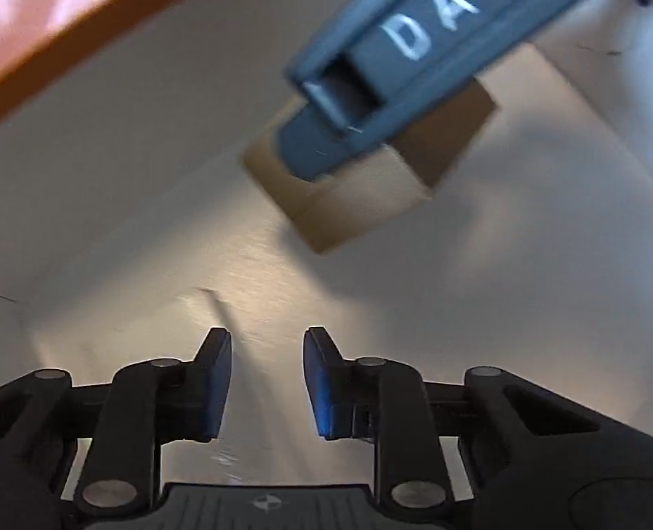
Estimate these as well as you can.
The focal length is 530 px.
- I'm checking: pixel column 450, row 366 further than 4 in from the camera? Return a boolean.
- True
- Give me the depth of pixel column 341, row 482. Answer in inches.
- ~7.9 in.
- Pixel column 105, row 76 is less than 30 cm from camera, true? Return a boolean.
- True
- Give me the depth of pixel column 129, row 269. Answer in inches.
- ~8.7 in.
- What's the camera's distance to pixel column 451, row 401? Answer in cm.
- ~10.1 cm.
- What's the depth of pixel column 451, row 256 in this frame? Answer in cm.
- ~22.5 cm.
